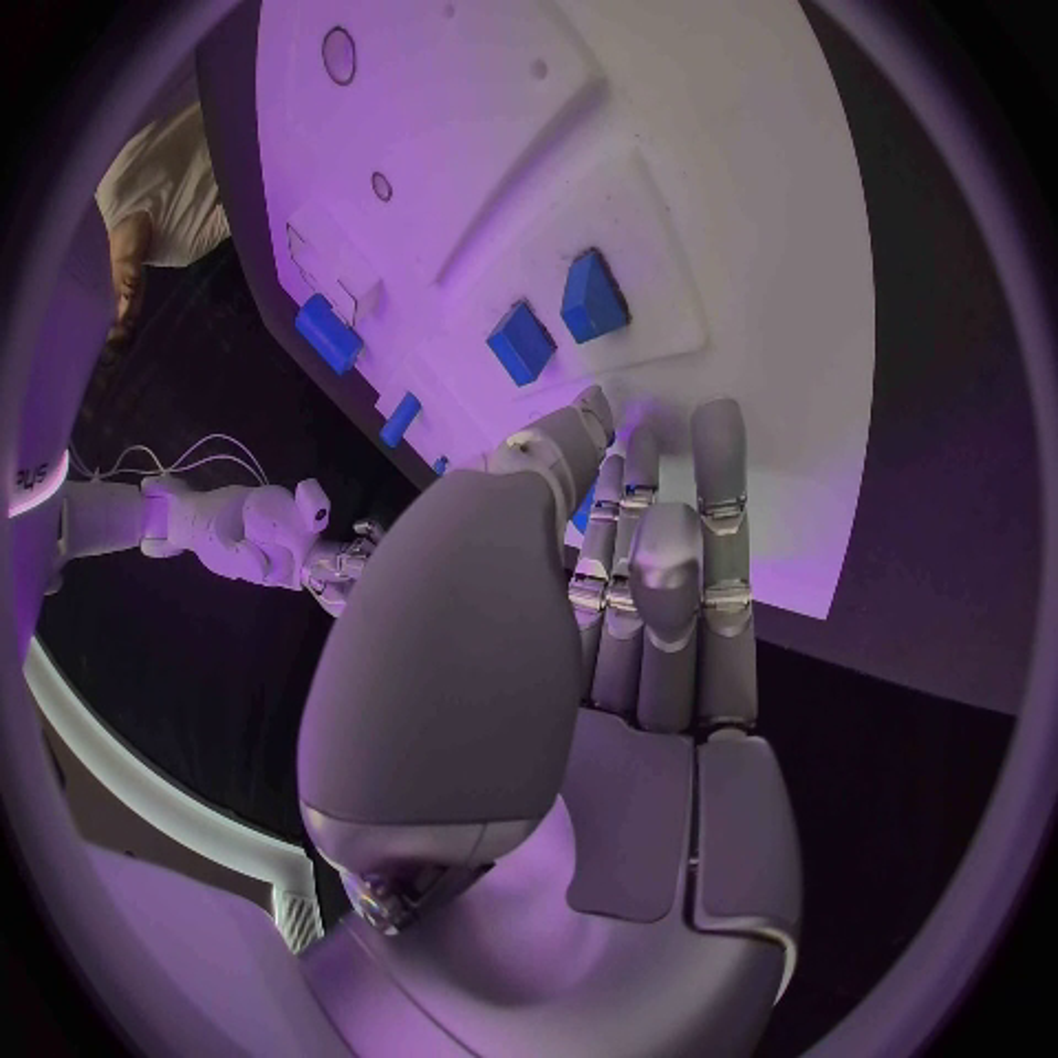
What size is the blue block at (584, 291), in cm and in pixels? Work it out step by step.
Physical size ≈ 2.1 cm
Endpoints: (571, 265), (605, 332)
Apparent size = √((605 − 571)² + (332 − 265)²) = 75 px
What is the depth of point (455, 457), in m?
0.275
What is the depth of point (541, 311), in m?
0.103
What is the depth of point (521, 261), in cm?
8.9
